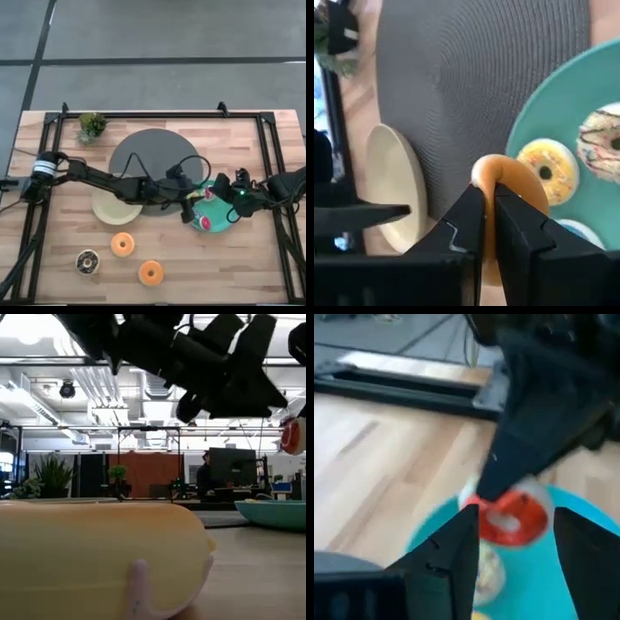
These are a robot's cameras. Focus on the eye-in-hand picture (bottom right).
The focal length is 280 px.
Question: how far the red-frosted donut @ (513,518) from gripper fingers
A rough figure will do.
Answer: 3 centimeters

